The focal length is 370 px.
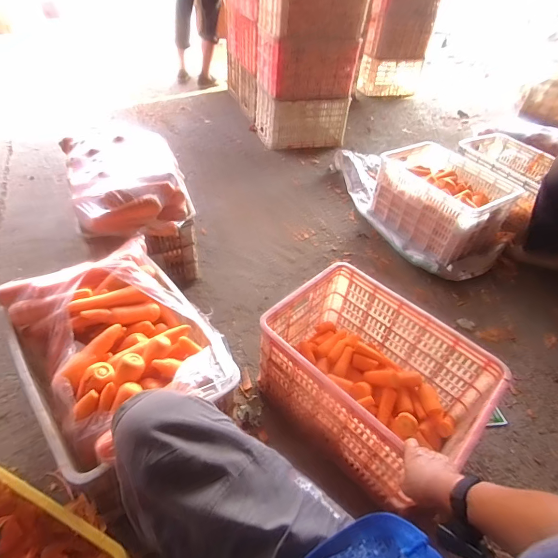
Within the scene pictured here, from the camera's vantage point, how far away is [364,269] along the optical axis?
1.442 meters

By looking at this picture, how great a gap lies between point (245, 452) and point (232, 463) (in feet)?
0.073

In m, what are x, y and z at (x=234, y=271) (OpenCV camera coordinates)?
(-0.167, -0.026, 1.367)

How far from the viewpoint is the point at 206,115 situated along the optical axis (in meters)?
2.320

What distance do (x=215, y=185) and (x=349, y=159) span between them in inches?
27.67

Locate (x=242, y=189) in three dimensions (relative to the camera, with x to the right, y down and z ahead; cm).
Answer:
(-17.8, -44.2, 180.8)

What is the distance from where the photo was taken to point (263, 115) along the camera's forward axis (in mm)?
2150

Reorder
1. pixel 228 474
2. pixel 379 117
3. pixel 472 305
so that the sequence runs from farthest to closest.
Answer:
pixel 379 117 > pixel 472 305 > pixel 228 474

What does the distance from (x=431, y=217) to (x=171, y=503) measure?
1322 mm

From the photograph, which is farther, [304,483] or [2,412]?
[2,412]

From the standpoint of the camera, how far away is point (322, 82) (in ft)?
6.486

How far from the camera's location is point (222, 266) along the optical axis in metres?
1.373

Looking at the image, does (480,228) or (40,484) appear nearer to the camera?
(40,484)

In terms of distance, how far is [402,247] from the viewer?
1.606 metres

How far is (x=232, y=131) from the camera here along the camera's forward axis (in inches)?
84.87

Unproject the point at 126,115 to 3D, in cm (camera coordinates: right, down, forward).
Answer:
(-101.1, -108.2, 242.0)

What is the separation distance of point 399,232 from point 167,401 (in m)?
1.380

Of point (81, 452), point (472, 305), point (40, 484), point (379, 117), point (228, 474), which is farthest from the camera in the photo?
point (379, 117)

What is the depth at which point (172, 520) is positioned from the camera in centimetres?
42.2

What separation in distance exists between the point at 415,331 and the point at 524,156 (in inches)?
52.61

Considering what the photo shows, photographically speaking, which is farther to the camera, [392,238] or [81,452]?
[392,238]

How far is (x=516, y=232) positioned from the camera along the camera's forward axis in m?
1.538

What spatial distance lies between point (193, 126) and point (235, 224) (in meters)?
0.965
